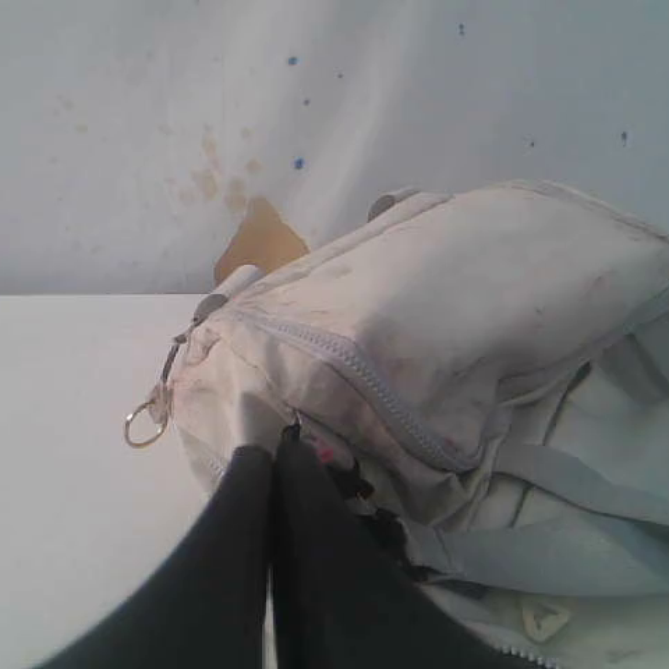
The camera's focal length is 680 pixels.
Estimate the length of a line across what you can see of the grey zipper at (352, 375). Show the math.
Actual size ≈ 12.8 cm
Endpoints: (277, 318), (474, 468)
Size in the image = √((474 − 277)² + (468 − 318)²) = 248 px
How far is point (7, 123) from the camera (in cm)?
72.7
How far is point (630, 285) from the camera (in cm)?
46.5
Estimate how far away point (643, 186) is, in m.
0.756
